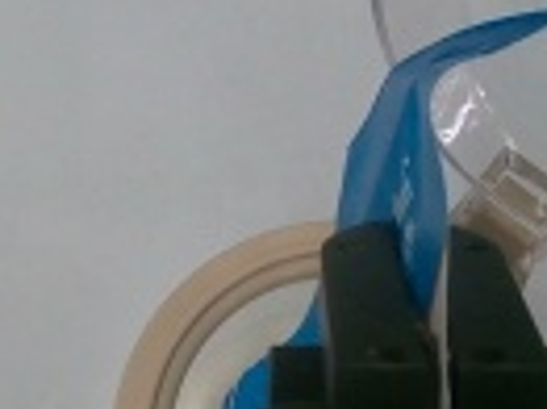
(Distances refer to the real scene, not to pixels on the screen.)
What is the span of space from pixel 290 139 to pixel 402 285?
0.173m

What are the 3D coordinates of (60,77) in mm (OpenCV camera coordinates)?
(-61, -36, 276)

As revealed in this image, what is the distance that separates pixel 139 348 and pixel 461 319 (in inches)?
2.97

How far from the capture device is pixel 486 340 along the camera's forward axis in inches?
3.52

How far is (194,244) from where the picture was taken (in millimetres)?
260

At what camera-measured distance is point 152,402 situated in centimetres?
15.2

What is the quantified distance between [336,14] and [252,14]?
26mm

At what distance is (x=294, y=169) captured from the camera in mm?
269

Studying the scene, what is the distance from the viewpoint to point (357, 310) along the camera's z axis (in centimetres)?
9.5

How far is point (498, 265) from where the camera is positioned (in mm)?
110

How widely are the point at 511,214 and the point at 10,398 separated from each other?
6.13 inches

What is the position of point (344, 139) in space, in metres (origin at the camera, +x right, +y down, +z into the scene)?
(0.022, -0.019, 0.273)

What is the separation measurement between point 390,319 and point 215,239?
0.170 m

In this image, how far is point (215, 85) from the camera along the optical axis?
0.278 metres

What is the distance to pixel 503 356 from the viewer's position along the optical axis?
0.284ft

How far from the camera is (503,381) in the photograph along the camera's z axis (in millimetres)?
84

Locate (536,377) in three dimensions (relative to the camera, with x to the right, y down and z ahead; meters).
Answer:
(0.025, 0.017, 0.084)

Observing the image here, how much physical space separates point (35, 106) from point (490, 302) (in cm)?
20.1
